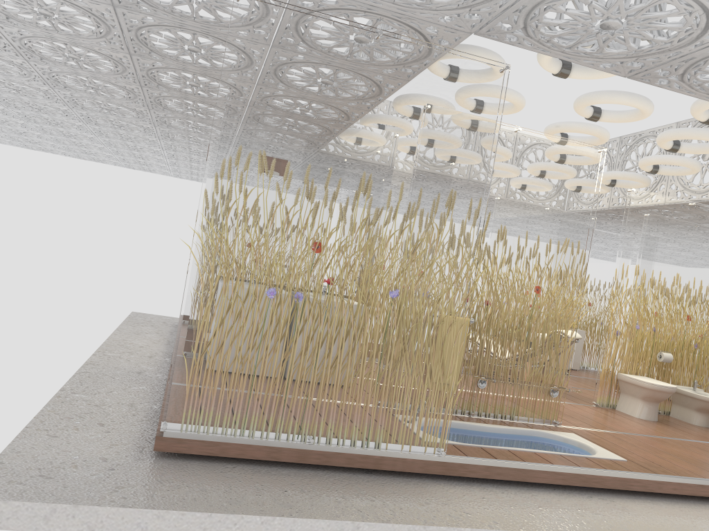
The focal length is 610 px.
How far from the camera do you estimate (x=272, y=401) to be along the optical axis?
12.2ft

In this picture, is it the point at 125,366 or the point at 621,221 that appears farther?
the point at 621,221

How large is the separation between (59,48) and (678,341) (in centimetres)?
763

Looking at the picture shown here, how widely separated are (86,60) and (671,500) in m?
6.64

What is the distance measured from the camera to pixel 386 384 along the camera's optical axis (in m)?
3.88

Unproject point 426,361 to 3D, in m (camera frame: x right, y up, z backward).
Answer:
(0.46, -0.62, -3.95)

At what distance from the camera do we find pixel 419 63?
3.86 metres

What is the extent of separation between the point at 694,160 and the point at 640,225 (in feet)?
3.46

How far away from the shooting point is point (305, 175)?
3.71 meters

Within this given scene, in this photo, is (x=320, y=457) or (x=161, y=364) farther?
(x=161, y=364)

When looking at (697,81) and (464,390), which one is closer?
(697,81)

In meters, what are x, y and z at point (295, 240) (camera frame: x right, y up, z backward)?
(-0.36, 0.15, -3.70)

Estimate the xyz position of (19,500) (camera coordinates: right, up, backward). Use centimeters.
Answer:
(-151, -106, -276)

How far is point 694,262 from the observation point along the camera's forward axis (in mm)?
7462

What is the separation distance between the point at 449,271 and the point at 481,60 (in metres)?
1.38

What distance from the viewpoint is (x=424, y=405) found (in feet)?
13.0

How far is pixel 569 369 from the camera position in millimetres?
5643

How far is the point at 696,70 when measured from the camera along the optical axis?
4.12 metres

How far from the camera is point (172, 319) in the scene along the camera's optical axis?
32.6 ft

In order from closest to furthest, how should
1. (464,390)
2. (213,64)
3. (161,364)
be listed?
(464,390)
(213,64)
(161,364)

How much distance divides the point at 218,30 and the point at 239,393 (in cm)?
288

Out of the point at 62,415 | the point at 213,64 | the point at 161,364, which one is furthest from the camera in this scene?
the point at 161,364

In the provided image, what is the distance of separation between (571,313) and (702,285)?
2944 millimetres
